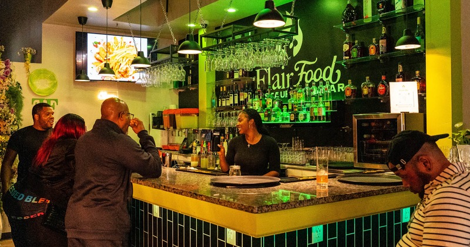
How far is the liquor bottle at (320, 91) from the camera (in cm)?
553.9
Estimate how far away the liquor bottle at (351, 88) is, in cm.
519.5
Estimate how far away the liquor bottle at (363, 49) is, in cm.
517.2
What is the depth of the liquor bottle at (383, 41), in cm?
485.5
